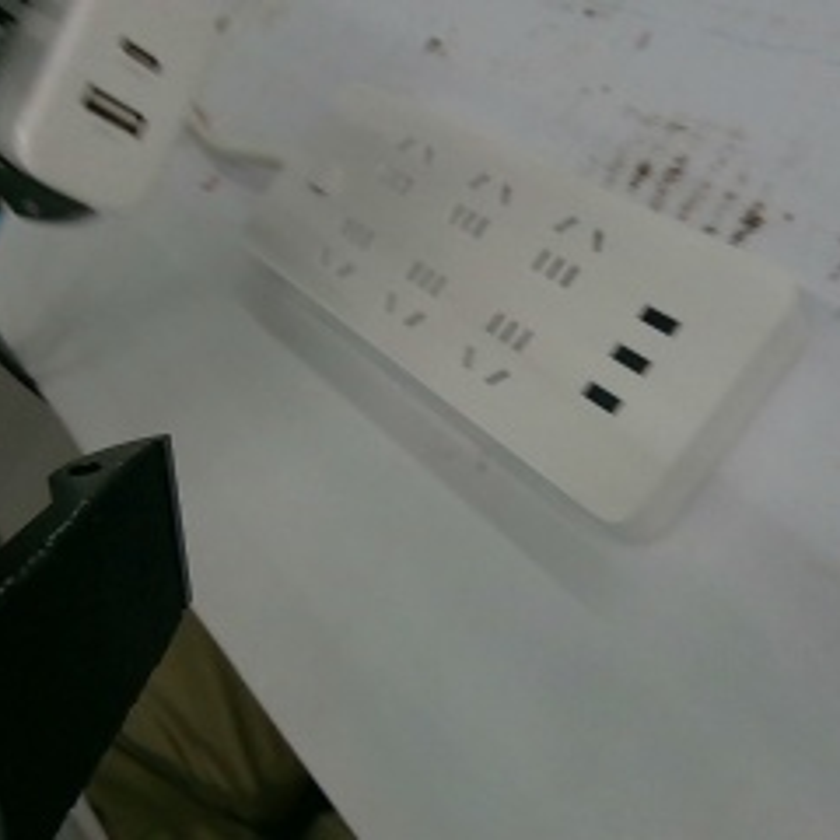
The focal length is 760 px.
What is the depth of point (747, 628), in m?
0.213
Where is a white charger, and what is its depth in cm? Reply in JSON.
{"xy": [85, 103], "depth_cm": 14.8}
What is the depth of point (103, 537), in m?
0.080
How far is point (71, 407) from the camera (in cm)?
39.6
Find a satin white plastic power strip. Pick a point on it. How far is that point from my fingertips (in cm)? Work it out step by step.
Where the fingertips would meet: at (503, 463), depth ≈ 11.2 cm
Satin white plastic power strip: at (596, 327), depth ≈ 23.2 cm
Forward = object depth - fingertip depth = 23.2 - 11.2 = 12.0 cm
Right of the fingertips ≈ 3.8 cm
Down from the fingertips ≈ -3.4 cm
Total distance = √(forward² + right² + down²) = √(12.0² + 3.8² + (-3.4)²) = 13.0 cm
